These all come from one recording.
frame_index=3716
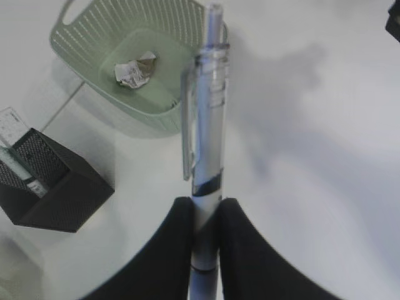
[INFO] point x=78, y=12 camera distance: 503 mm.
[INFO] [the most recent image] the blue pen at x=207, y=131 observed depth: 101 mm.
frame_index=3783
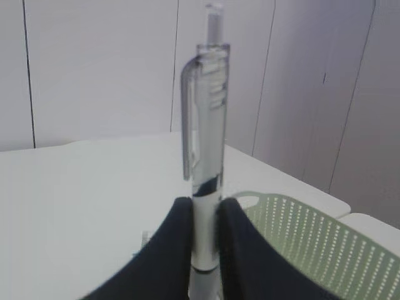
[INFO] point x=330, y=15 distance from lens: 1257 mm.
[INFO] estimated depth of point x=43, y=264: 398 mm.
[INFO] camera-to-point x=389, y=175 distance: 1446 mm.
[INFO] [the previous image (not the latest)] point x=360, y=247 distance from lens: 340 mm.
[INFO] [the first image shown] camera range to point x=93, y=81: 441 mm.
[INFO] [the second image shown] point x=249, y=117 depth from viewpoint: 1186 mm.
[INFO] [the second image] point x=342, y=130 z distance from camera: 1589 mm.
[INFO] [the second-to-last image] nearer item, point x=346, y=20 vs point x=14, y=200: Point x=14, y=200.
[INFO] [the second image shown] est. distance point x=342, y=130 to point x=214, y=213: 1648 mm.
